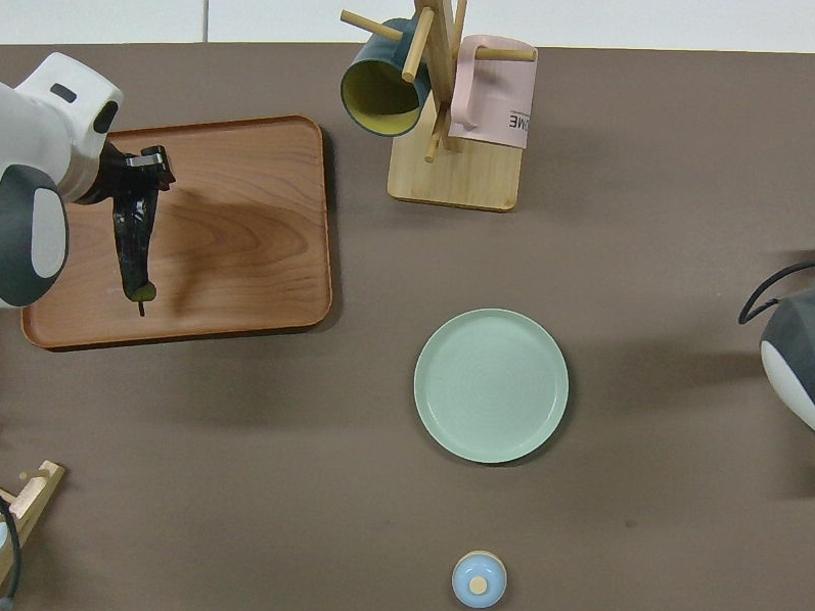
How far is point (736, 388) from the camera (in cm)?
84.9
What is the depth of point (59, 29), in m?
0.888
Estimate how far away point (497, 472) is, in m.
0.842
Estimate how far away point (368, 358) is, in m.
0.852
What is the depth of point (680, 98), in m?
0.884
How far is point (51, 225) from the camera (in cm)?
55.0
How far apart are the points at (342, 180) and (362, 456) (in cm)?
34.5
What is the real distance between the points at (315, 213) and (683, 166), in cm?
46.1
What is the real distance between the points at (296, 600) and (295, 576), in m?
0.027
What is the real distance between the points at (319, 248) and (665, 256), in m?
0.425
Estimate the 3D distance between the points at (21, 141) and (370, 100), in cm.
32.1
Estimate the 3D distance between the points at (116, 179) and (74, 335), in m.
0.263
